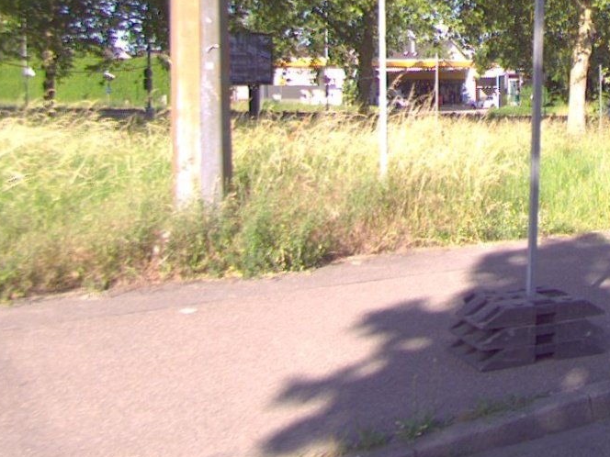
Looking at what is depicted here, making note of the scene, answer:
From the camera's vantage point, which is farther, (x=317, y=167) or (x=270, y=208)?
(x=317, y=167)

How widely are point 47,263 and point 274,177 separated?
180 centimetres

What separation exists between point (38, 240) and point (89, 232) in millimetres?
528

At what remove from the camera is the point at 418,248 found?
26.8 feet

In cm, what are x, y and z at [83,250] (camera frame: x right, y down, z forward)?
(-154, 13, 718)

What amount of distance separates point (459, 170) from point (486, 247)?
1142 millimetres

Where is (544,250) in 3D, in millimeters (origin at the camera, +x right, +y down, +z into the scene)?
(2107, 211, 8000)

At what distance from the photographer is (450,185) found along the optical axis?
891cm

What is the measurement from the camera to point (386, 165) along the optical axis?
8.57m

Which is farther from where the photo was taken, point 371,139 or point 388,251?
point 371,139

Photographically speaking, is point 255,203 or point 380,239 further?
point 380,239

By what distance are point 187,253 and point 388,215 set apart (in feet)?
6.21

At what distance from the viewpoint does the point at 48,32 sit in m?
50.4

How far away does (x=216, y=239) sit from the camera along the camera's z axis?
7574mm

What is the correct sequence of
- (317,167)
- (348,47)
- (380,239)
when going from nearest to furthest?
1. (380,239)
2. (317,167)
3. (348,47)

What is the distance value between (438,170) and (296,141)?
5.03 ft

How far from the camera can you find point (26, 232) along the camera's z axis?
713cm

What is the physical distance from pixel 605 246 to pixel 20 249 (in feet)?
15.8

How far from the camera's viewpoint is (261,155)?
8.77 metres

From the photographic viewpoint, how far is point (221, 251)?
7.58 metres

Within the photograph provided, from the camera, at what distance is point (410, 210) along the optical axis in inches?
346

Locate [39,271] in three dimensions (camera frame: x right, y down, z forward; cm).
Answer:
(-183, 26, 724)

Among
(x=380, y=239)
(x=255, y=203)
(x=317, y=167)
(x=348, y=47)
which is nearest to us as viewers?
(x=255, y=203)
